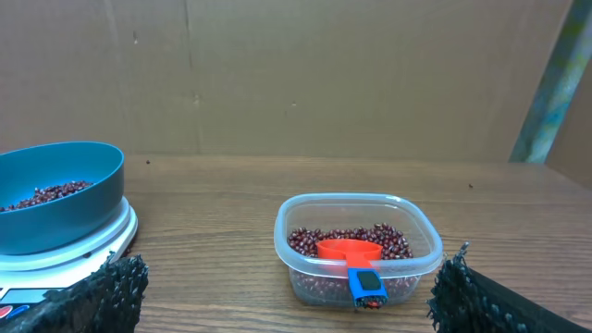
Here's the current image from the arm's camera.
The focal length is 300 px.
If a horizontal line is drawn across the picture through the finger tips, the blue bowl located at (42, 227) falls above it.
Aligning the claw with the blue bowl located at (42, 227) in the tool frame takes 9.3 in left and 3.8 in down.
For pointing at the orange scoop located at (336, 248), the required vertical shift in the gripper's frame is down.
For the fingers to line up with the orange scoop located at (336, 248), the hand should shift 1.7 in right.
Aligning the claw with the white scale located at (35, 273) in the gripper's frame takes 10.1 in left and 5.8 in down.
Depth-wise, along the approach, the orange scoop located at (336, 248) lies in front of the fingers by 6.9 in.
